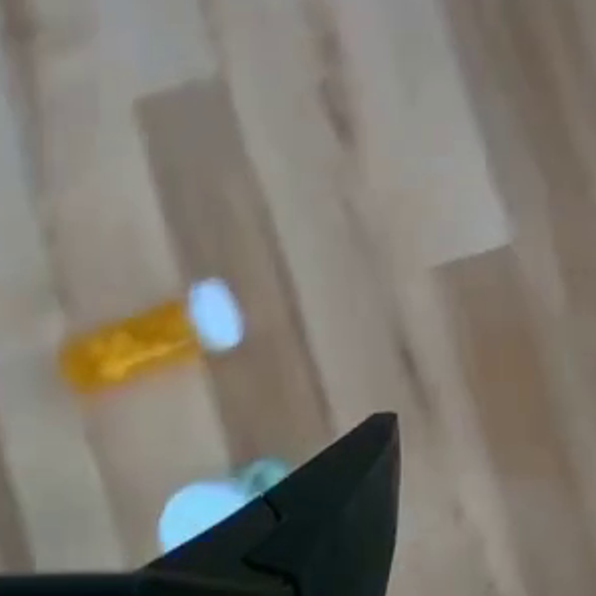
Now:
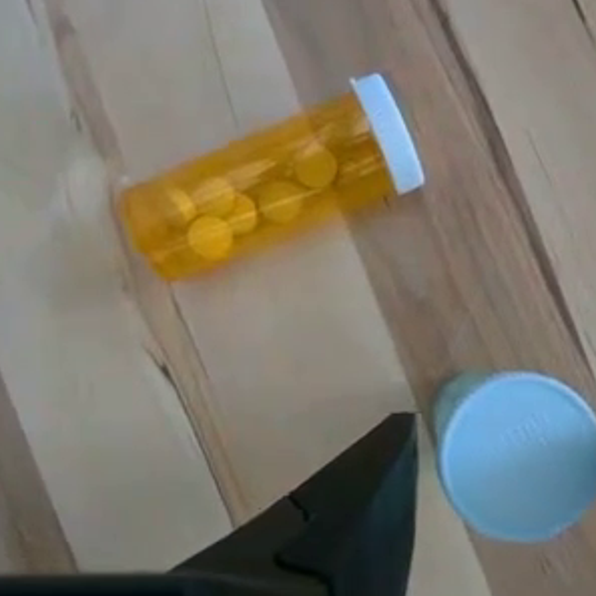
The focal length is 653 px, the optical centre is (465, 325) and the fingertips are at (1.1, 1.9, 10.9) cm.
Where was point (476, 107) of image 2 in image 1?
[288, 296]
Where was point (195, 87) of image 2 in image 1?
[123, 274]
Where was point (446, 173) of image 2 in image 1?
[264, 337]
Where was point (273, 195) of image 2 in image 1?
[157, 345]
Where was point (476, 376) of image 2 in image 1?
[270, 462]
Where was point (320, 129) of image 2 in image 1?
[185, 309]
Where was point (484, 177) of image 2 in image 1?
[288, 340]
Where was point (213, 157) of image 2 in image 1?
[124, 320]
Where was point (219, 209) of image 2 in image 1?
[123, 351]
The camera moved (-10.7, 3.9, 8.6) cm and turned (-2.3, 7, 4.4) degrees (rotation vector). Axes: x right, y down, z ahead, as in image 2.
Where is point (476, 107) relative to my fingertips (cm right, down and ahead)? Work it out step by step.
Match in image 1: (288, 296)
Lens distortion: small
Without the rotation = (288, 296) rotated by (2.3, -7, -4.4) degrees = (196, 285)
Disparity in x = 196 − 476 = -280 px
Pixels from centre = 196 − 465 = -269 px
Depth = (focal length × move right − pixels from centre × move ahead) / disparity = (653 × (-10.7) − (-269) × 8.6) / (-280) = (-6987.1 − (-2313.4)) / (-280) = -4673.7 / (-280) = 16.7 cm
Right of the camera = (x − centre x) × depth / focal length = (476 − 465) × 16.7 / 653 = 0.3 cm
Down from the camera = (y − centre y) × depth / focal length = (107 − 325) × 16.7 / 653 = -5.6 cm
Offset = (right, down, depth) − fingertips = (0.3, -5.6, 16.7) − (1.1, 1.9, 10.9) = (-0.8, -7.5, 5.8) cm
Between the fingers? no
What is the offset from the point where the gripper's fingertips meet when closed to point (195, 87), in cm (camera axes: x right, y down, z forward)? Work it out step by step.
Match in image 1: (123, 274)
Lens distortion: small
Without the rotation = (123, 274) rotated by (2.3, -7, -4.4) degrees = (8, 274)
Disparity in x = 8 − 195 = -187 px
Pixels from centre = 8 − 465 = -457 px
Depth = (focal length × move right − pixels from centre × move ahead) / disparity = (653 × (-10.7) − (-457) × 8.6) / (-187) = (-6987.1 − (-3930.2)) / (-187) = -3056.9 / (-187) = 16.3 cm
Right of the camera ≈ -6.9 cm
Down from the camera ≈ -6.1 cm
Offset = (right, down, depth) − fingertips = (-6.9, -6.1, 16.3) − (1.1, 1.9, 10.9) = (-8.0, -8.0, 5.4) cm
Between the fingers? no
